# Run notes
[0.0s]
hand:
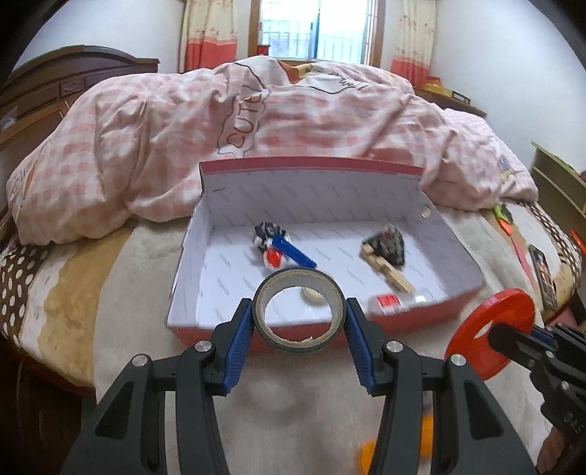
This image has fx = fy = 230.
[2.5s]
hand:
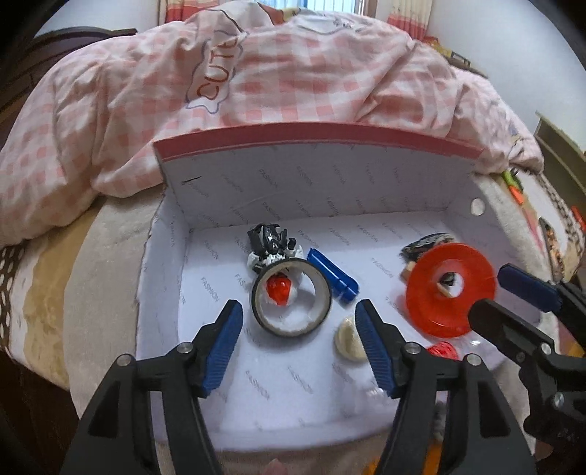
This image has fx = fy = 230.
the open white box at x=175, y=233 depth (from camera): 6.0 inches
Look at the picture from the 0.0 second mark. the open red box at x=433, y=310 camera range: 6.3 inches
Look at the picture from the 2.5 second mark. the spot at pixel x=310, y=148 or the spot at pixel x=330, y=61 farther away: the spot at pixel x=330, y=61
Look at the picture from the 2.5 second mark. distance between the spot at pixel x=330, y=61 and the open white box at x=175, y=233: 9.7 inches
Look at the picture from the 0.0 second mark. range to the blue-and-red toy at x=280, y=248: 8.6 inches
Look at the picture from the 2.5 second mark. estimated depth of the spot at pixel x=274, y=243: 5.8 inches
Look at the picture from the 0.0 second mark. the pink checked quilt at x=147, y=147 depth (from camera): 9.3 inches
